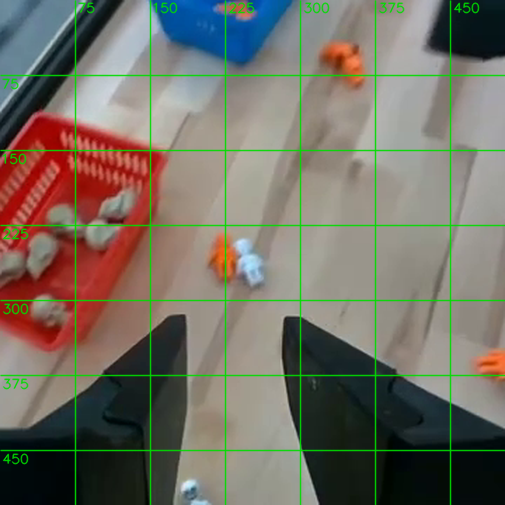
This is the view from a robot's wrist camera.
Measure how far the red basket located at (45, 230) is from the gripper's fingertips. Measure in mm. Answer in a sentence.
Distance is 282mm.
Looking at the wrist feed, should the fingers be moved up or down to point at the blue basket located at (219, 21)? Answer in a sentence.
Nudge it up.
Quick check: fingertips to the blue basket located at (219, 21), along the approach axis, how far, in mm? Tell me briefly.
Something like 324mm.
